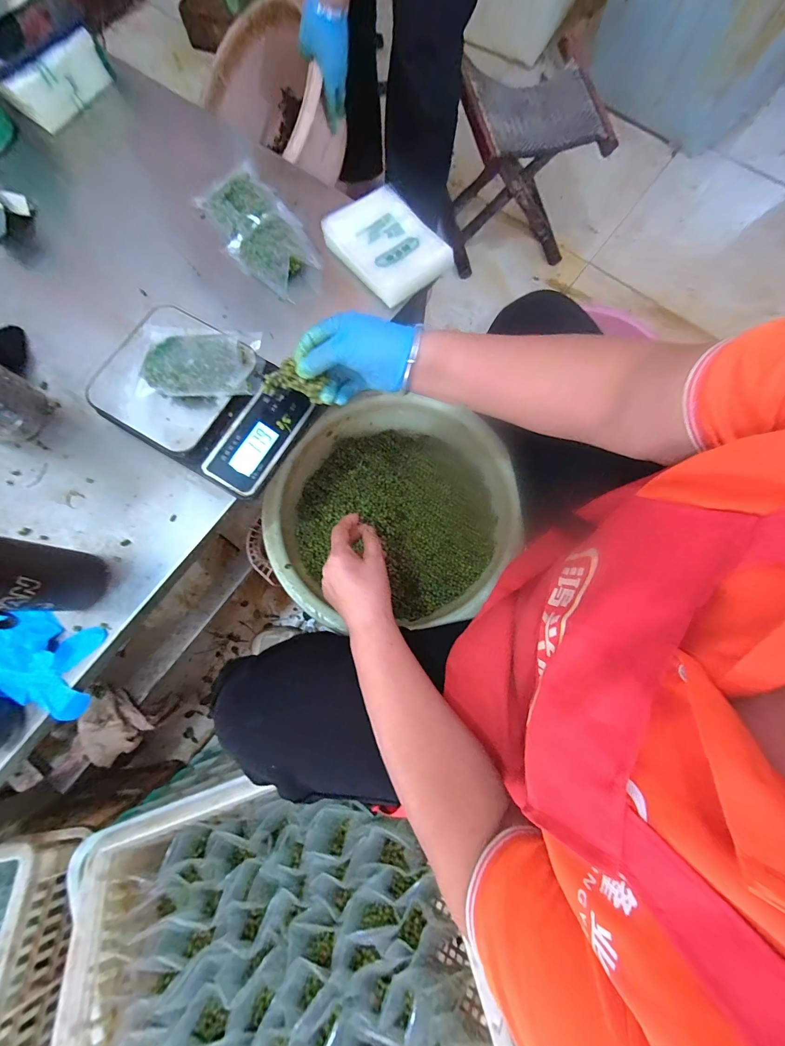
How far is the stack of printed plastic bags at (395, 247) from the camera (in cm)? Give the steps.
Edges: (345, 206), (428, 287)
True span ≈ 15.1 cm
Span in the image = √((428 - 345)² + (287 - 206)²) = 116 px
Focal length ≈ 370 px
Depth = focal length × true span / span in the image = 370 × 15.1 / 116 = 48.2 cm
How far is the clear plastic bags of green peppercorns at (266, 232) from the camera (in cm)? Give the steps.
Edges: (220, 180), (310, 292)
True span ≈ 18.7 cm
Span in the image = √((310 - 220)² + (292 - 180)²) = 144 px
Depth = focal length × true span / span in the image = 370 × 18.7 / 144 = 48.0 cm
